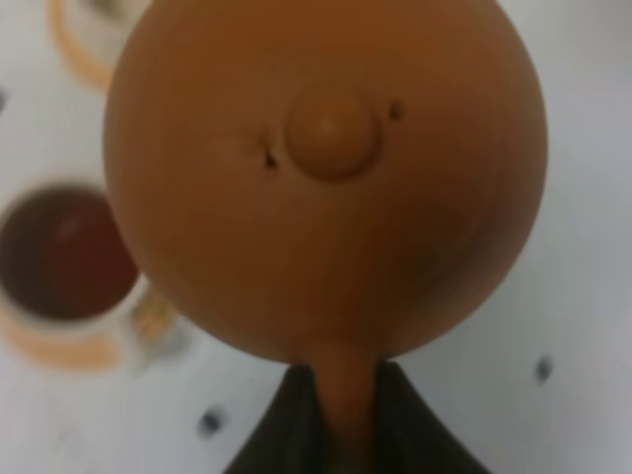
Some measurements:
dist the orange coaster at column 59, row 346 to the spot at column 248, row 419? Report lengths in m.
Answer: Best guess: 0.079 metres.
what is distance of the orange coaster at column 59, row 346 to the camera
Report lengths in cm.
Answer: I'd say 22.6 centimetres.
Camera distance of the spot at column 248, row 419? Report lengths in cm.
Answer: Somewhere near 24.5 centimetres.
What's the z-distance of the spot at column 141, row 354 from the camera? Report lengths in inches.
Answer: The depth is 9.3 inches.
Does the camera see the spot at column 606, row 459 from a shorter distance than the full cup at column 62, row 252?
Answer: No
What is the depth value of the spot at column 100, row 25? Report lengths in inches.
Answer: That's 9.6 inches.
